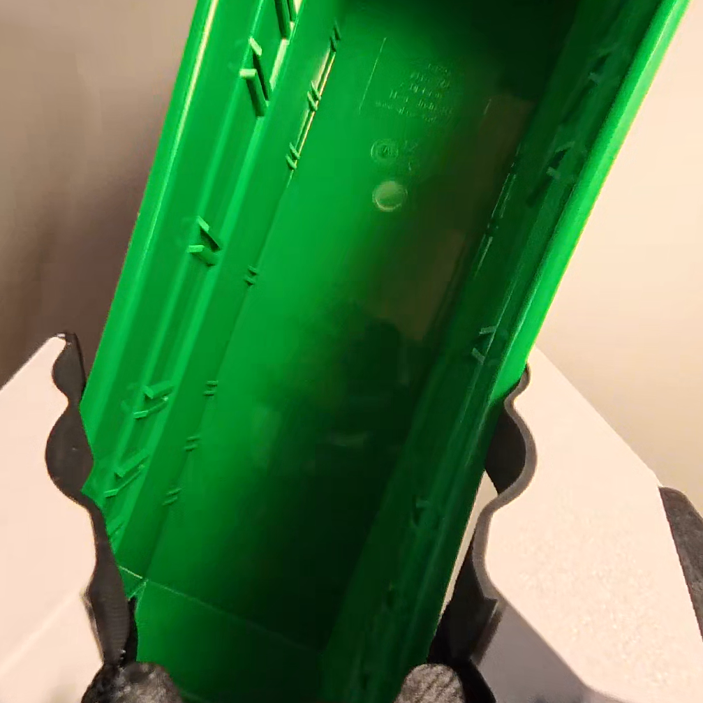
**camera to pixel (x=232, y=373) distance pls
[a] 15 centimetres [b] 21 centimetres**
[b] 21 centimetres

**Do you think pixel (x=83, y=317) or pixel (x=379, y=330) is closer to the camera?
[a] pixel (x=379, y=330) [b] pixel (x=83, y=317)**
[a] pixel (x=379, y=330)

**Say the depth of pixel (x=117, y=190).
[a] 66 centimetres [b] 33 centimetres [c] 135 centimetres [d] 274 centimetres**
[b] 33 centimetres

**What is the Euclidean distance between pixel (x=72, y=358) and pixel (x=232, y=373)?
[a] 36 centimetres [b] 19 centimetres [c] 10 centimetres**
[c] 10 centimetres

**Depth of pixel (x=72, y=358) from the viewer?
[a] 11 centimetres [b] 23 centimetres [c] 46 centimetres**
[a] 11 centimetres

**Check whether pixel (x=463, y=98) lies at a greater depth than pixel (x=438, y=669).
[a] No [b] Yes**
[b] Yes

